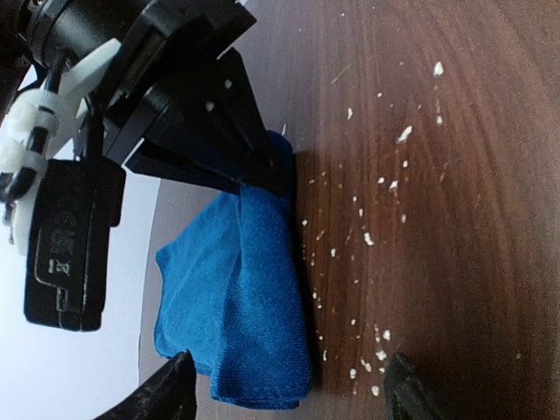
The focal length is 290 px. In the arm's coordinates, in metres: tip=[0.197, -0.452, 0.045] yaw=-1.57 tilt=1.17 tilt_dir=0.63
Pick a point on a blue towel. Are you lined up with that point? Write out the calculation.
Blue towel: pixel (230, 310)
Going straight down, the gripper lands at: (354, 365)
Gap right in the image ≈ -0.038 m
Gap up in the image ≈ 0.025 m
Image right, in the arm's axes = (cos(yaw), sin(yaw)) = (cos(-1.57), sin(-1.57)) = (0.001, -1.000)
Image up, in the arm's axes = (-sin(yaw), cos(yaw)) = (1.000, 0.001)
Move = gap right * image right + gap up * image up = -0.038 * (0.001, -1.000) + 0.025 * (1.000, 0.001) = (0.025, 0.038) m
New position = tip + move = (0.197, -0.452) + (0.025, 0.038) = (0.222, -0.414) m
Distance to move = sqrt(0.025^2 + 0.038^2) = 0.045 m
Lined up (within 0.02 m)? 0.045 >= 0.02, so no
